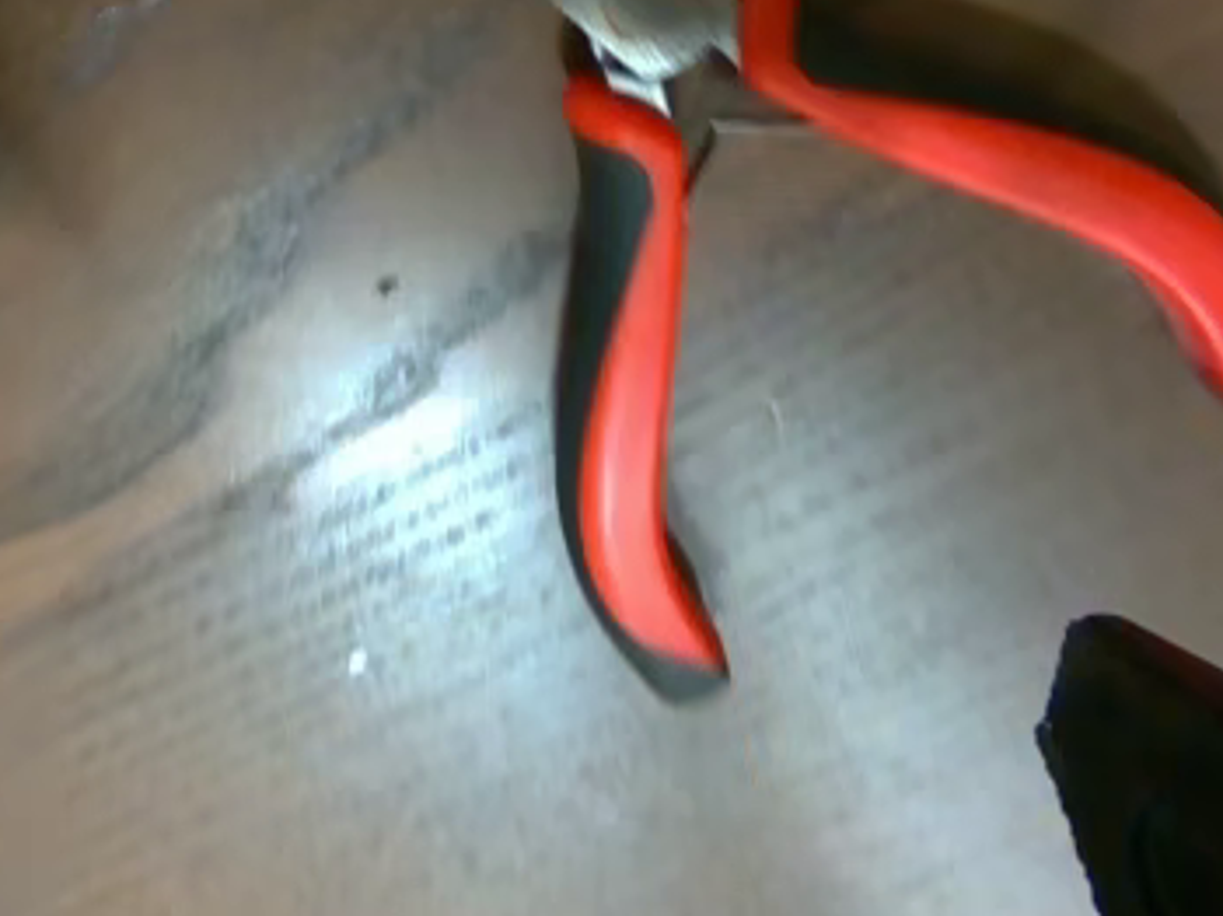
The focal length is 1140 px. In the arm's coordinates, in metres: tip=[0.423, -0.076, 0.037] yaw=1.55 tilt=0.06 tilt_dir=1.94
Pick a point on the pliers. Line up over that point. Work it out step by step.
Pliers: pixel (983, 138)
Going straight down, the gripper lands at: (475, 431)
Offset right in the image ≈ 0.050 m
Offset up in the image ≈ 0.040 m
Image right, in the arm's axes = (cos(yaw), sin(yaw)) = (cos(1.55), sin(1.55)) = (0.021, 1.000)
Image up, in the arm's axes = (-sin(yaw), cos(yaw)) = (-1.000, 0.021)
Move = offset right × image right + offset up × image up = 0.050 × (0.021, 1.000) + 0.040 × (-1.000, 0.021) = (-0.039, 0.051) m
Goal = tip + move = (0.423, -0.076) + (-0.039, 0.051) = (0.384, -0.025) m
Length of the move = √((-0.039)² + 0.051²) = 0.064 m
Lined up before moving (within 0.02 m)? 0.064 ≥ 0.02, so no
